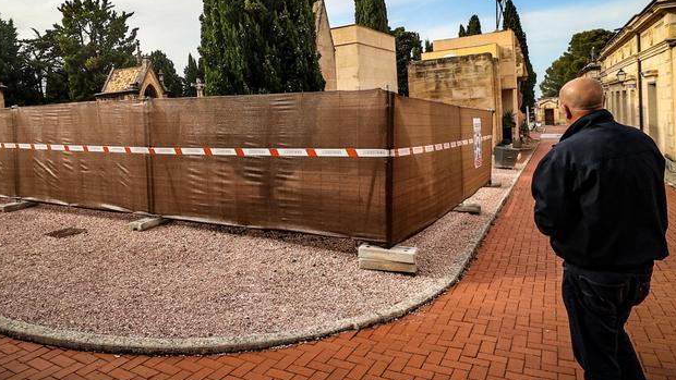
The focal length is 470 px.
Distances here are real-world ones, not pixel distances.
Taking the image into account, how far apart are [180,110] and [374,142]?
155 inches

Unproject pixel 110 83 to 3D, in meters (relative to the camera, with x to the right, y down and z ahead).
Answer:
(-18.75, -8.80, 37.41)

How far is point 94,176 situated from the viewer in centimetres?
994

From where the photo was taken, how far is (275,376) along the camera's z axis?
389 centimetres

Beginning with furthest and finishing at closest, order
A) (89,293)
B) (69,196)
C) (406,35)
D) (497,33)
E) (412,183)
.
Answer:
(406,35) → (497,33) → (69,196) → (412,183) → (89,293)

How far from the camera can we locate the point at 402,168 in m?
6.95

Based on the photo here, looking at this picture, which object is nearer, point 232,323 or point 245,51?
point 232,323

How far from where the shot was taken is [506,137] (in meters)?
30.9

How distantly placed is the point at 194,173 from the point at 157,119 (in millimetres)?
1372

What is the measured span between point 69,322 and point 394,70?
26486mm

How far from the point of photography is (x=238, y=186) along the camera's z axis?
315 inches

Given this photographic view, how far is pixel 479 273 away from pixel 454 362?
9.10ft

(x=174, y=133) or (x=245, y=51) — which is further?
(x=245, y=51)

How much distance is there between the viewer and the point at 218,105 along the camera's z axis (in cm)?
802

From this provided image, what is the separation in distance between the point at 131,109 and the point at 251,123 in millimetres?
3048

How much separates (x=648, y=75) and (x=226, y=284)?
806 inches

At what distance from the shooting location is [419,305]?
538 cm

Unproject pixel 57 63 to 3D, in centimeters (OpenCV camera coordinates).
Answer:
(-3396, -1529, 5451)

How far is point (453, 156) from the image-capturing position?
984 cm

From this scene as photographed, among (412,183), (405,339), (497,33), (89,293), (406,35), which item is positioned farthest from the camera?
(406,35)

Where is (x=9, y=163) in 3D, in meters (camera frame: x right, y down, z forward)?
(-8.37, -0.67, 11.43)

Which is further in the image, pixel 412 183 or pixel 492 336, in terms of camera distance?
pixel 412 183

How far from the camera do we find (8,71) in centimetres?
4771
